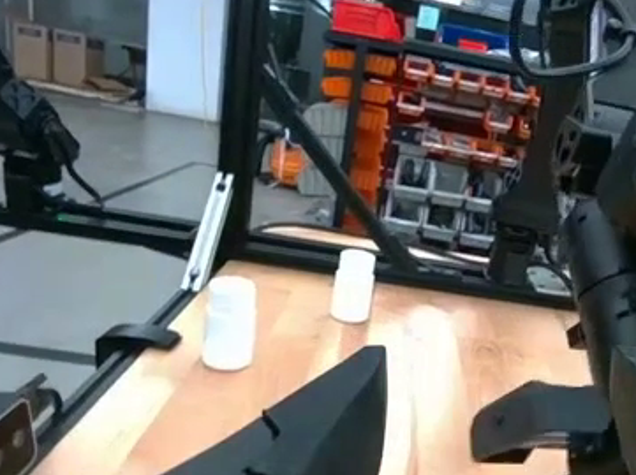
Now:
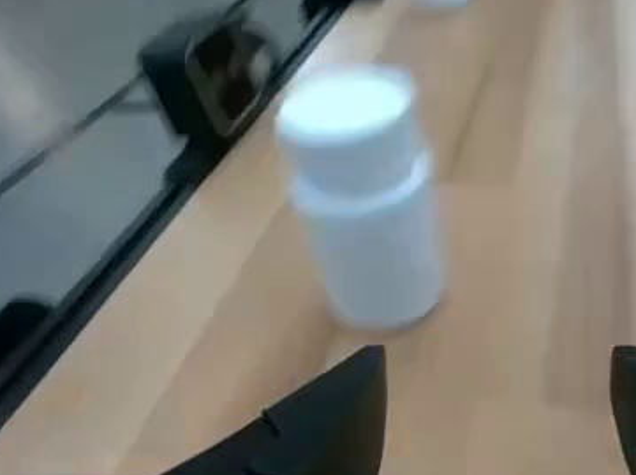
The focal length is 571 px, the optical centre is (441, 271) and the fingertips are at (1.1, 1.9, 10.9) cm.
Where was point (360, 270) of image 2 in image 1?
out of view
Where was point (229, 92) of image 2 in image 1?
[9, 458]
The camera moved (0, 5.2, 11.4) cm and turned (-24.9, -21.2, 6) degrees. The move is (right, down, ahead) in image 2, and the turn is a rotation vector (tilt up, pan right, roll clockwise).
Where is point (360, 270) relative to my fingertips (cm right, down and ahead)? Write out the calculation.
Match in image 1: out of view, so can't triangulate
Estimated depth: about 16.6 cm
Right of the camera = (x - centre x) * depth / focal length = (360 - 441) * 16.6 / 571 = -2.4 cm
Down from the camera = (y - centre y) * depth / focal length = (270 - 271) * 16.6 / 571 = 0.0 cm
Offset = (right, down, depth) - fingertips = (-2.4, 0.0, 16.6) - (1.1, 1.9, 10.9) = (-3.5, -1.9, 5.7) cm
Between the fingers? no
